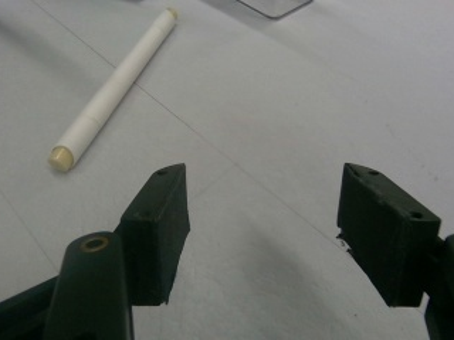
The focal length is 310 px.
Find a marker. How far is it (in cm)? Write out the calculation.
Pixel: (115, 85)
Endpoints: (105, 84), (123, 97)
Apparent size = √((123 − 105)² + (97 − 84)²) = 22 px
True size ≈ 1.2 cm
Distance = focal length × true size / apparent size = 310 × 1.2 / 22 = 16.9 cm
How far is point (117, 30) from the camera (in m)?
0.225
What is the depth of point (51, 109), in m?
0.177
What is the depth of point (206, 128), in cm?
17.6
